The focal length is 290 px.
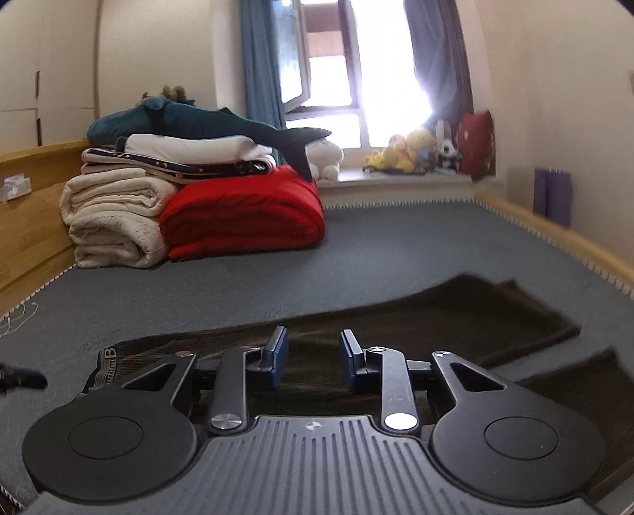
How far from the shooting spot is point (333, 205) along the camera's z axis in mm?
1478

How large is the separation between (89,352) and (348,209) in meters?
1.253

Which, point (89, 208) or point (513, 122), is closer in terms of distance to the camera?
point (89, 208)

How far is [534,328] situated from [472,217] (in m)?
0.835

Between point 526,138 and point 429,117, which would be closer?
point 526,138

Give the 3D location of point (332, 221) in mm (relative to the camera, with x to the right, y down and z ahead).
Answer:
(81, -201, 1283)

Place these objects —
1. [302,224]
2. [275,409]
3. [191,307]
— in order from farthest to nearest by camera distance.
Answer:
1. [302,224]
2. [191,307]
3. [275,409]

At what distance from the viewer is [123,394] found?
60 millimetres

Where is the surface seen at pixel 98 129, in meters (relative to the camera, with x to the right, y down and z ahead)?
(-1.082, -0.693, 1.086)

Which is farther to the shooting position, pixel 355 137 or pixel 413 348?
pixel 355 137

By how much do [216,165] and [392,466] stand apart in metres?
1.107

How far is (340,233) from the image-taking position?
1.125 metres

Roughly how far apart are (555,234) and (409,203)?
78.3 cm

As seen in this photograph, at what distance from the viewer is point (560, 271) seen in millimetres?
604

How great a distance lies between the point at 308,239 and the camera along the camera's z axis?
98.8 cm

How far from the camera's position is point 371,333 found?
508 mm

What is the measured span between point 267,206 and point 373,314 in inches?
20.69

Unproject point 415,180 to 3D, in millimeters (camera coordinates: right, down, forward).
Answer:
(520, -442, 1415)

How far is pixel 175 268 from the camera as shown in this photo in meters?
0.969

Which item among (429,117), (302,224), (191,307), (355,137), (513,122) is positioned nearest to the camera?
(191,307)

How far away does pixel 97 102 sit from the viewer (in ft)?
4.139

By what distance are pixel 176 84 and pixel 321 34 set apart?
138.2 cm

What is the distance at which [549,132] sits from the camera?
1048 millimetres
